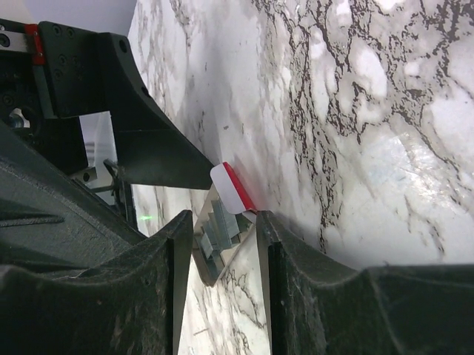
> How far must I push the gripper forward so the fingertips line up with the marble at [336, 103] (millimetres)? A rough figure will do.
16 mm
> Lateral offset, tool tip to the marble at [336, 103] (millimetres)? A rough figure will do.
right 47 mm
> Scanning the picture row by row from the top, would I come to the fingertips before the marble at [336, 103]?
no
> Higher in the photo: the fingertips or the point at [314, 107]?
the point at [314, 107]
